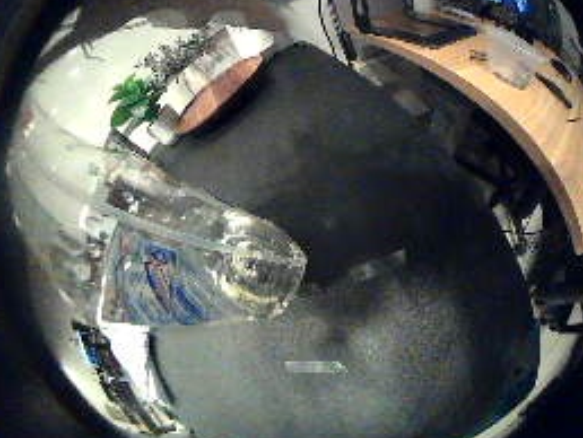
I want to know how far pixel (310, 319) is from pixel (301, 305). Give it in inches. 0.5 inches
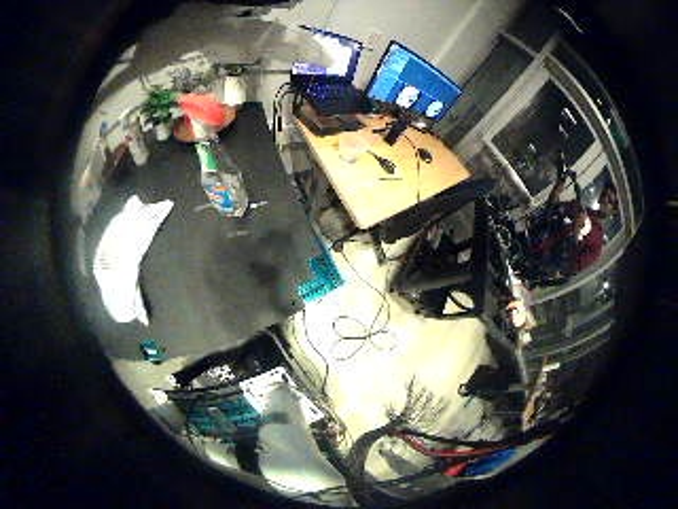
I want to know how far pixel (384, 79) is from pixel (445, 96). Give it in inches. 26.1 inches
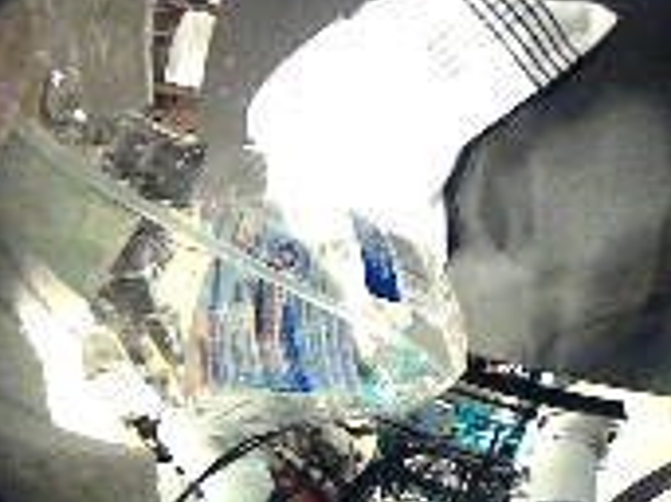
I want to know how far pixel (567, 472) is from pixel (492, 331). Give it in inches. 9.5 inches
